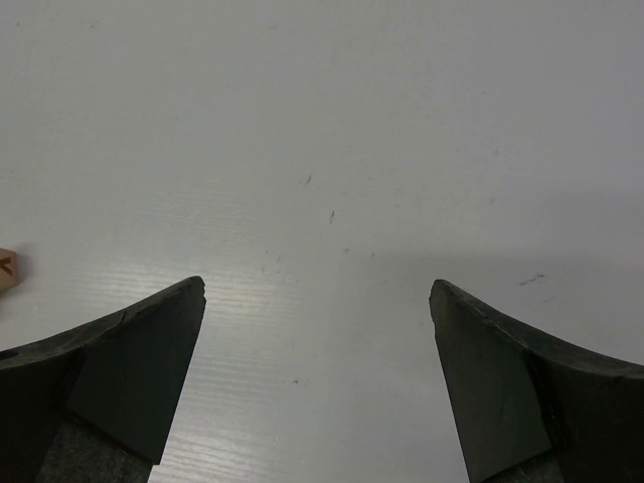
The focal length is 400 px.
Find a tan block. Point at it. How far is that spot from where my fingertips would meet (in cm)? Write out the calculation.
Where the fingertips would meet: at (315, 288), depth ≈ 14.9 cm
Tan block: at (10, 281), depth ≈ 30.6 cm
Ahead = object depth - fingertip depth = 30.6 - 14.9 = 15.7 cm
Right of the fingertips ≈ -24.5 cm
Down from the fingertips ≈ 1.4 cm
Distance = √(ahead² + right² + down²) = √(15.7² + (-24.5)² + 1.4²) = 29.1 cm
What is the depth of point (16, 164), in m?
0.345
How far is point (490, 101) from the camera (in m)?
0.317
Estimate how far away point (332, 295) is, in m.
0.286
